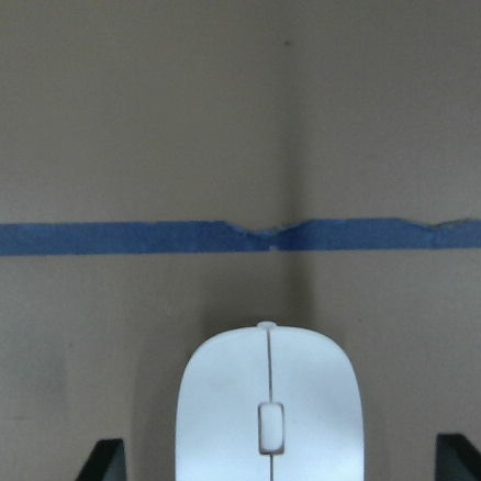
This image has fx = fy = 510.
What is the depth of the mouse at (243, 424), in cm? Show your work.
Actual span ≈ 5.5 cm
Edges: (176, 424), (362, 424)
Span in the image = 362 - 176 = 186 px
Distance = focal length · actual span / span in the image = 510 · 5.5 / 186 = 15.1 cm
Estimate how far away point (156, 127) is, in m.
0.148
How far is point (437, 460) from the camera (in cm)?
14.4
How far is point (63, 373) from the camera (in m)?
0.166
